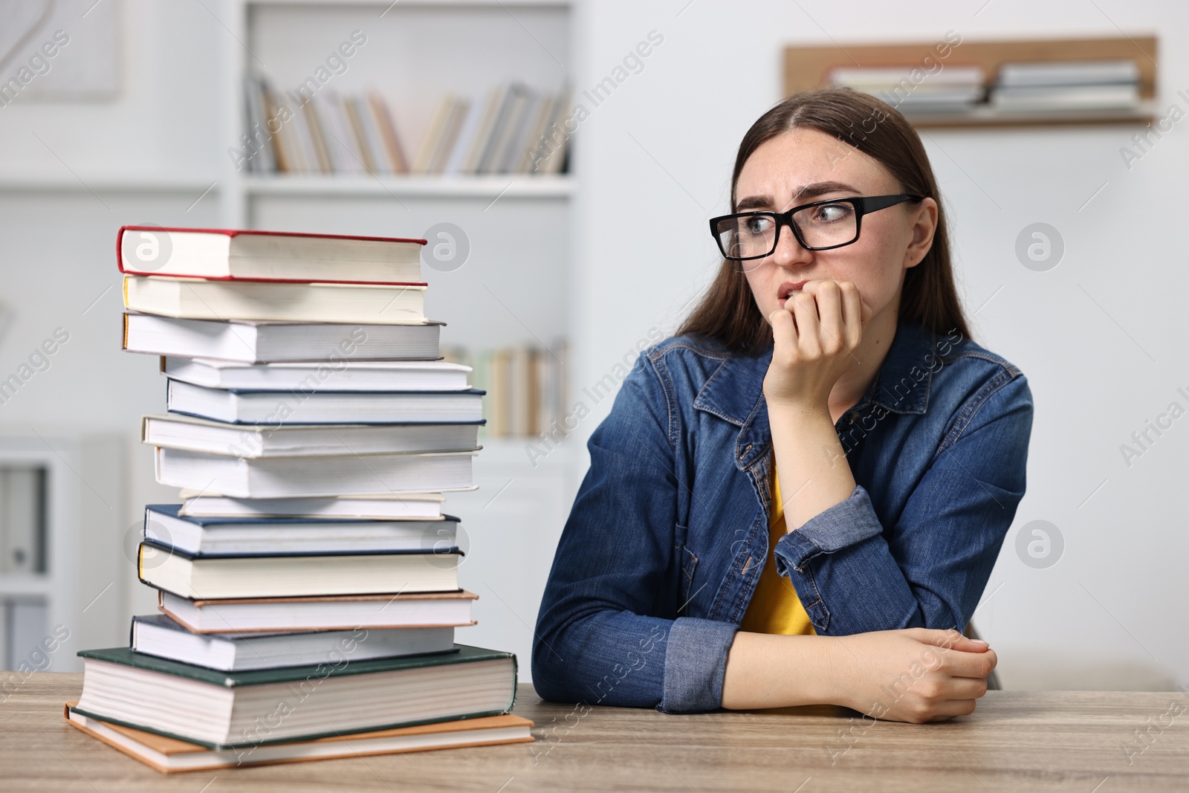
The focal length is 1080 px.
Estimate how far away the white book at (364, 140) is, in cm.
318.0
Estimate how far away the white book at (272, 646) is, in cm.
84.5
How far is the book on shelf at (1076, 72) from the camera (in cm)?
272.9
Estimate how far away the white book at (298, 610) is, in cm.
84.8
